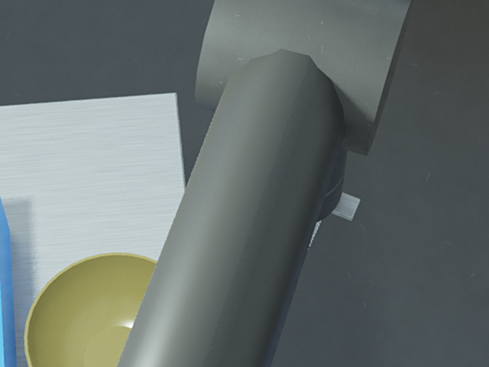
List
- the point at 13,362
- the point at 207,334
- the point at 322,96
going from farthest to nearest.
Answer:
the point at 13,362 > the point at 322,96 > the point at 207,334

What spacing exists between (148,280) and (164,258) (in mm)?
722

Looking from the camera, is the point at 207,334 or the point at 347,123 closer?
the point at 207,334

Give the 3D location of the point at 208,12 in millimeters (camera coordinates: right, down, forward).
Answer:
(-70, -328, 2714)

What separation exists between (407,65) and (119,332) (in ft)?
4.372

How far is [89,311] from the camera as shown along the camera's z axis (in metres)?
1.470

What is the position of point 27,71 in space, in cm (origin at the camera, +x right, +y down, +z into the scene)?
(-40.6, -21.0, 264.3)

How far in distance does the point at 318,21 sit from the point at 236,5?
48mm

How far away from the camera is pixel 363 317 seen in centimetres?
243.4

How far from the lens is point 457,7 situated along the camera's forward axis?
2.735 m

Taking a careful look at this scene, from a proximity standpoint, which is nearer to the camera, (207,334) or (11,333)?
(207,334)

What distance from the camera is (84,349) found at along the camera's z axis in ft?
4.793

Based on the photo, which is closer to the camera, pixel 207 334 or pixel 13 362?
pixel 207 334

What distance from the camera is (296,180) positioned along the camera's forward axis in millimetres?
760

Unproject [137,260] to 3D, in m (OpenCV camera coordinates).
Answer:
(-0.110, 0.078, 1.441)

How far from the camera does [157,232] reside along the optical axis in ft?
5.017

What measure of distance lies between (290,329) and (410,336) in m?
0.206

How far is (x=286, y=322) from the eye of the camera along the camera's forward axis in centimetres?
242.6

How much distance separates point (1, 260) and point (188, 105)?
1.249 m

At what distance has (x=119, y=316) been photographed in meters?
1.476

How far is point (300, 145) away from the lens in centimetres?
77.1

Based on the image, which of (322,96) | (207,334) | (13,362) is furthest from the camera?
(13,362)

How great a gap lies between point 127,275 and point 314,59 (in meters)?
0.700
